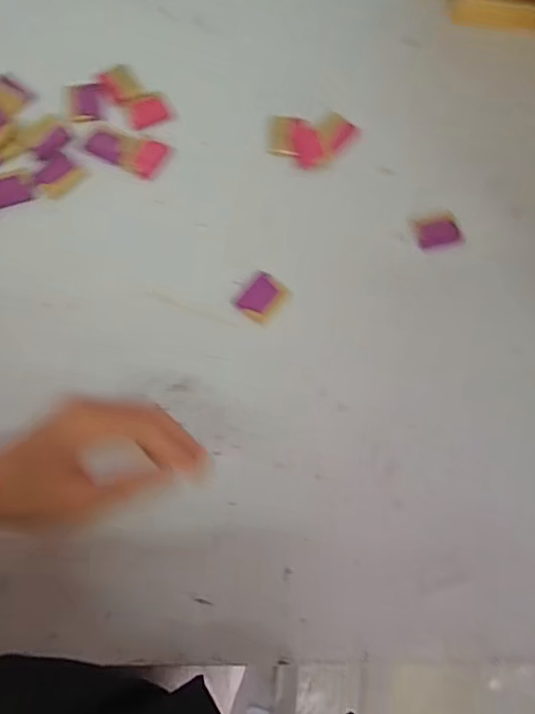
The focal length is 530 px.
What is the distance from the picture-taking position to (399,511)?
406 mm

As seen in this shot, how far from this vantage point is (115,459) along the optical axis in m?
0.30

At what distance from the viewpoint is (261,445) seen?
0.41 metres

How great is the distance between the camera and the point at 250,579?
1.264 ft

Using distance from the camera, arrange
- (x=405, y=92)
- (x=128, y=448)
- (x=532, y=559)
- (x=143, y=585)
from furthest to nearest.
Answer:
(x=405, y=92) → (x=532, y=559) → (x=143, y=585) → (x=128, y=448)

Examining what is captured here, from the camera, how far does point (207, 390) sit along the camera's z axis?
41.6cm

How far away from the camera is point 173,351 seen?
47.6 cm

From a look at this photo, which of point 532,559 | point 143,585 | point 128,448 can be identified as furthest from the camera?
point 532,559

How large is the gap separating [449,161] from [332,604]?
0.40m

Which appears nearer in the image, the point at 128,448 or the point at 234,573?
the point at 128,448

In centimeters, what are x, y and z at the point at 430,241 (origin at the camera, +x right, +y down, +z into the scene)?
(14.7, -10.4, 47.7)

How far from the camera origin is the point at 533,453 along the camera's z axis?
16.98 inches

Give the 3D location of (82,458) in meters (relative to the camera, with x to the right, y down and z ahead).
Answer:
(-0.105, 0.057, 0.299)

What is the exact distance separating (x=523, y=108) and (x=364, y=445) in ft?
1.17

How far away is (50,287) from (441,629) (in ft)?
1.35

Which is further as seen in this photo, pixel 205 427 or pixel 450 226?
pixel 450 226

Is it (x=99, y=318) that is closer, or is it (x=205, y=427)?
(x=205, y=427)

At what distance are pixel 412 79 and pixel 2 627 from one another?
598mm

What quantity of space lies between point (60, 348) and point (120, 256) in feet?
0.32

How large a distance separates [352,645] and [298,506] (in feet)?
0.34

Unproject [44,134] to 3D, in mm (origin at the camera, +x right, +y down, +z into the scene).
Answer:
(-204, -204, 485)

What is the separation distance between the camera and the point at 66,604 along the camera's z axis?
0.37 meters

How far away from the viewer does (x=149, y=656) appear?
0.38 meters
